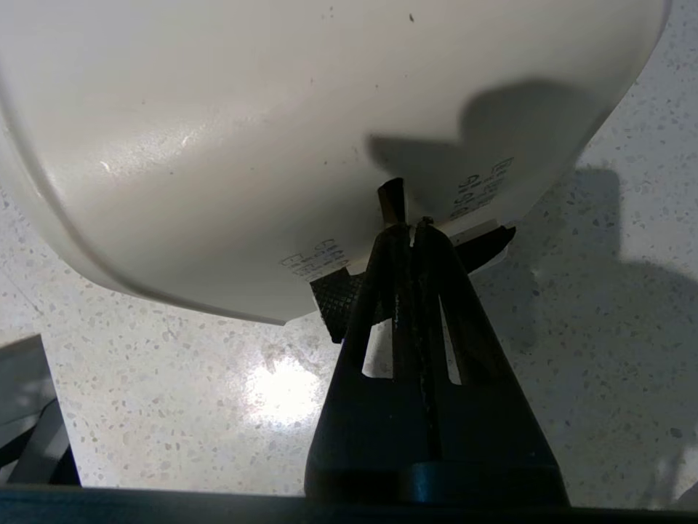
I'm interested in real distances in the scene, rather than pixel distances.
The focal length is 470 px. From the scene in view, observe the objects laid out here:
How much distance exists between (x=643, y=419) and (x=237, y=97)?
0.22 meters

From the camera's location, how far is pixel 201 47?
0.07 m

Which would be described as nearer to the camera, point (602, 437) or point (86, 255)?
point (86, 255)

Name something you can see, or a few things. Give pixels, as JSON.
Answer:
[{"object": "black lever", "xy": [420, 274]}]

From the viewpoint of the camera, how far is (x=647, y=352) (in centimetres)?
20.9

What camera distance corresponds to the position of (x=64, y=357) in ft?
0.77

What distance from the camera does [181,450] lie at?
0.742 feet

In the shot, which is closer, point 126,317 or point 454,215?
point 454,215

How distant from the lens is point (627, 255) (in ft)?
0.70

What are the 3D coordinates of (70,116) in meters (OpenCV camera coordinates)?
(-0.043, -0.023, 0.074)

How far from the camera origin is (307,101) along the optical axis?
7.7 centimetres

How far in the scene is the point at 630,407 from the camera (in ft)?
0.68

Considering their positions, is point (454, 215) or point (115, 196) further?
point (454, 215)

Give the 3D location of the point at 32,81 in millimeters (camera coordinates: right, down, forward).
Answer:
(-48, -28, 73)

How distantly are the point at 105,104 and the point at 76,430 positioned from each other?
0.21 metres

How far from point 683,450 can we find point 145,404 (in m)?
0.25

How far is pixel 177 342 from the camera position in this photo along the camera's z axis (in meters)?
0.23

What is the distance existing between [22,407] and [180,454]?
1126mm
